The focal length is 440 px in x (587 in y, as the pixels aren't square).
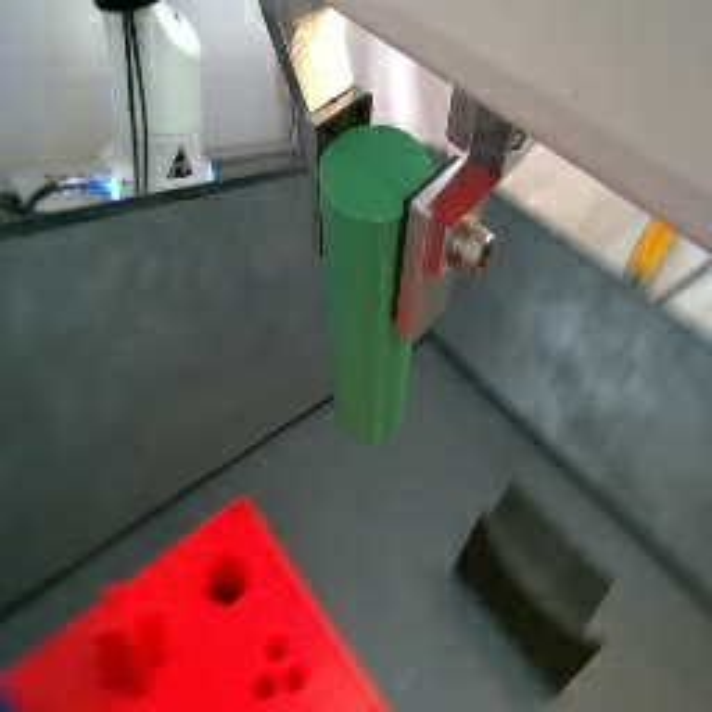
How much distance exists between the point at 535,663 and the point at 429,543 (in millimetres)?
124

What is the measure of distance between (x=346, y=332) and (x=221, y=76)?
3.155ft

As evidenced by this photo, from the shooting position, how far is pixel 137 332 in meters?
0.402

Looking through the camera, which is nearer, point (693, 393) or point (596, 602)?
point (596, 602)

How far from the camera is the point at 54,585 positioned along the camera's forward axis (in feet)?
1.159

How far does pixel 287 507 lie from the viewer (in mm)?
447

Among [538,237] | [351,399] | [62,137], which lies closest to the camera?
[351,399]

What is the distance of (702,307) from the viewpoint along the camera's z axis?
2.020 ft

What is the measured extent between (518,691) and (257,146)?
93.4 centimetres

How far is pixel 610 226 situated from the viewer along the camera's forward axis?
667mm

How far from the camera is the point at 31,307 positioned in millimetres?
352

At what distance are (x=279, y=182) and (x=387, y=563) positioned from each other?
0.340 meters

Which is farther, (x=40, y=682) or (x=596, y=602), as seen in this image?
(x=596, y=602)

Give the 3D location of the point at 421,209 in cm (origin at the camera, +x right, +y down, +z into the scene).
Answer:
(1.8, -2.8, 10.7)

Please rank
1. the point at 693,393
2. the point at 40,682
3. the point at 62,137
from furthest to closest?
the point at 62,137
the point at 693,393
the point at 40,682

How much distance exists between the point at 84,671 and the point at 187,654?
0.207 ft

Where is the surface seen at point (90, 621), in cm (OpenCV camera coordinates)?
(-17.8, 13.6, 29.8)

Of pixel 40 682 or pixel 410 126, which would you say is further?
pixel 410 126

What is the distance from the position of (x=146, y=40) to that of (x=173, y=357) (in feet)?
0.975

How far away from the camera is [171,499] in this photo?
41.7 centimetres

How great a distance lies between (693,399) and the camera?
0.533 meters

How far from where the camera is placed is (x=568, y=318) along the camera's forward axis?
60.6cm

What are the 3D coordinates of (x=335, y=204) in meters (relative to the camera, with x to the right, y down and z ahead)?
(-0.003, -0.032, 0.118)
